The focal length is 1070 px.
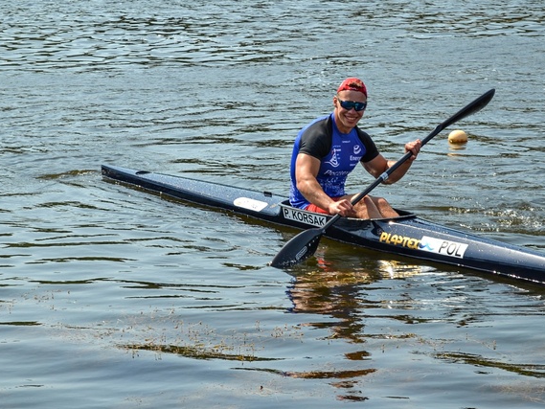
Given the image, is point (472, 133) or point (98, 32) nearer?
point (472, 133)

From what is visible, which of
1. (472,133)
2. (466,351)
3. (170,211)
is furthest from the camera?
(472,133)

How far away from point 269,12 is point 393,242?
634 inches

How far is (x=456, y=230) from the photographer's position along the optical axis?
29.6 feet

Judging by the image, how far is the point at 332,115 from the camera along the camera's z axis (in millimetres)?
9343

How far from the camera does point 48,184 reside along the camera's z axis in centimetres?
1172

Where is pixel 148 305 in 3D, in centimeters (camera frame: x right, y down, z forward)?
(-86, 70, 753)

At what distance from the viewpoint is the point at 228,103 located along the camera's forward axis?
16.0 metres

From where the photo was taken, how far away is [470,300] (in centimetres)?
780

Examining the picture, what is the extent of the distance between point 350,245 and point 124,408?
424 cm

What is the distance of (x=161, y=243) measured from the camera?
9446 mm

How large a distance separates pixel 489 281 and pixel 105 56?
42.7 feet

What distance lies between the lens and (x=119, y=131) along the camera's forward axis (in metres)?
14.4

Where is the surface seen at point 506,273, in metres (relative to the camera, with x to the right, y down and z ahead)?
(1.84, 0.54, 8.33)

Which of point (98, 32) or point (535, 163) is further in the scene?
point (98, 32)

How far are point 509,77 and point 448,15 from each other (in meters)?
6.47

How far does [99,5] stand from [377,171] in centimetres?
1748

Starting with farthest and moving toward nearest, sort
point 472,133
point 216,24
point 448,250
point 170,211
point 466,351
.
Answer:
point 216,24 → point 472,133 → point 170,211 → point 448,250 → point 466,351

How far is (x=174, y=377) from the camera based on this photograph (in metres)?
6.05

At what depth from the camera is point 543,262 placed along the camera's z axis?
26.5 ft

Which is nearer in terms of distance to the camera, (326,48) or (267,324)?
(267,324)

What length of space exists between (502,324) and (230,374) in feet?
6.81

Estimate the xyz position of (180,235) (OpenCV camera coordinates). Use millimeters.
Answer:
(-842, 281, 9829)
